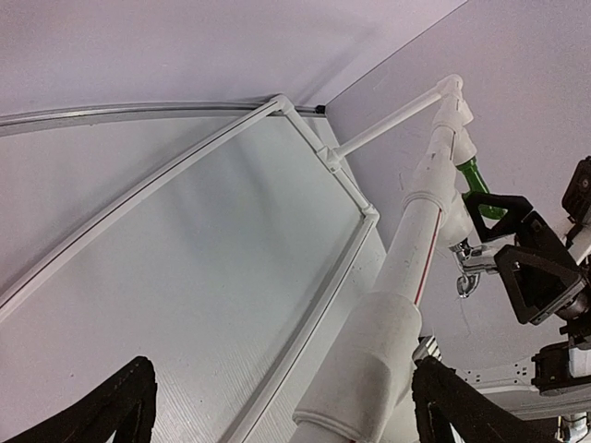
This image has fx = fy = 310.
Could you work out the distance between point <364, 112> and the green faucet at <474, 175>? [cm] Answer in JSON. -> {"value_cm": 56}
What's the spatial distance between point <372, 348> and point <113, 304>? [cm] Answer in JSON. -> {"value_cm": 39}
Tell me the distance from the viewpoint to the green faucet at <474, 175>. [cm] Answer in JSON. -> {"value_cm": 31}
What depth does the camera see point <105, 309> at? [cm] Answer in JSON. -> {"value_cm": 37}
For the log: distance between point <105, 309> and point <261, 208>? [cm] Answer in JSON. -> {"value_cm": 34}
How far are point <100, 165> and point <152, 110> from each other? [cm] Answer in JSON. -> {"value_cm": 16}
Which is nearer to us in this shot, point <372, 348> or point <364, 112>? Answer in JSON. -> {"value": "point <372, 348>"}
